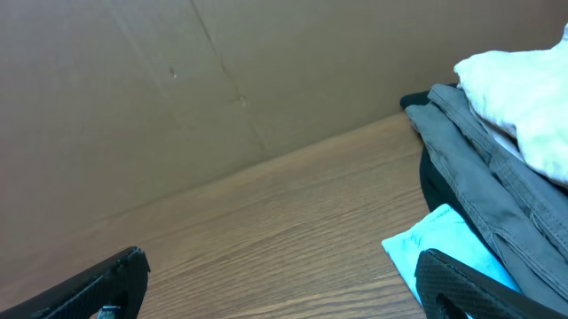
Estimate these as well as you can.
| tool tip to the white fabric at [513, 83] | 16.3 inches |
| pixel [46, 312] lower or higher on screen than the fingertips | lower |
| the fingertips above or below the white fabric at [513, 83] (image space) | below |
